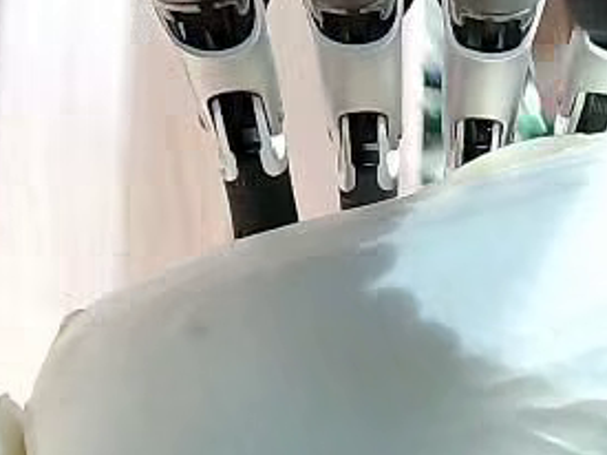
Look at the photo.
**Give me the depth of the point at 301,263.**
around 123 mm

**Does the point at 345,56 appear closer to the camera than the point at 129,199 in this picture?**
yep

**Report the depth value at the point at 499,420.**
around 105 mm

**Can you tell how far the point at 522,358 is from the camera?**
around 110 mm

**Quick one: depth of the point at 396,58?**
around 141 mm

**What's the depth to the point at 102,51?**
around 311 mm

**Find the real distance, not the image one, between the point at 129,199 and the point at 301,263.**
around 202 mm

